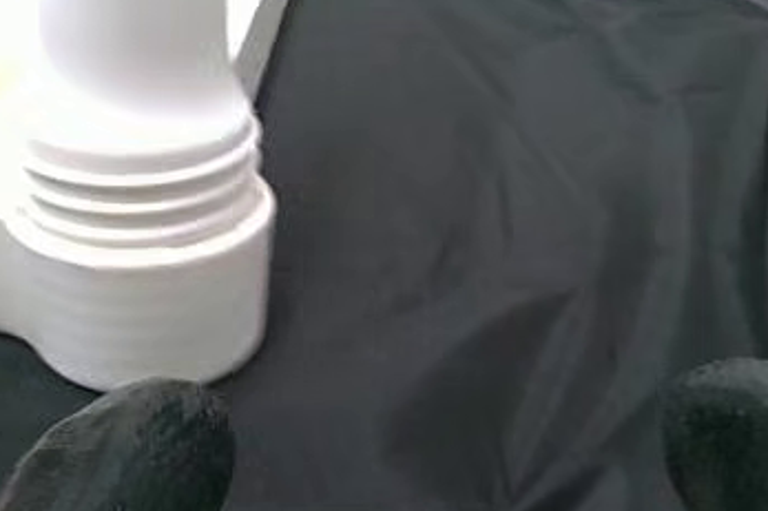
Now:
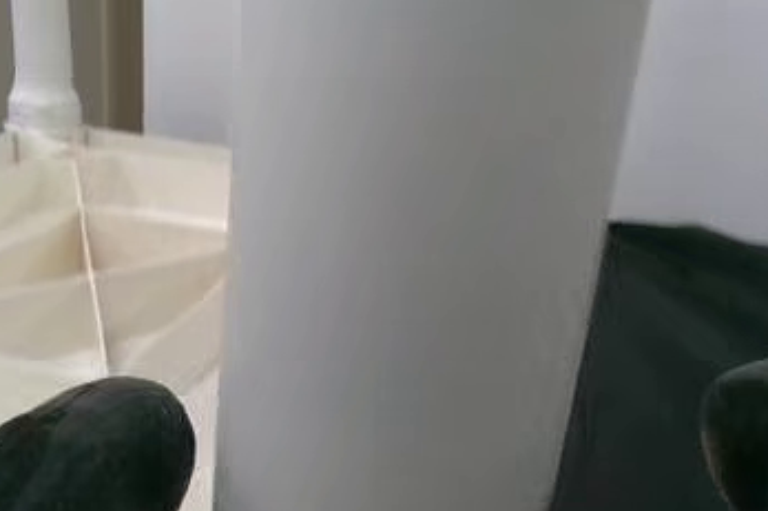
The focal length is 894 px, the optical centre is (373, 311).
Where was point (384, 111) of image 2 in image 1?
out of view
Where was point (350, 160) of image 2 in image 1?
out of view
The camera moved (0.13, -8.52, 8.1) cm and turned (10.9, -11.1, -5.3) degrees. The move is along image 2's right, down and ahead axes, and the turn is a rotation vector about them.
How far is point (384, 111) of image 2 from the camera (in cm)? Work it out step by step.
In image 1: out of view, so can't triangulate
Depth ≈ 7.3 cm
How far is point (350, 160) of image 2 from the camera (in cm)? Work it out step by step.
In image 1: out of view, so can't triangulate
Depth ≈ 7.5 cm
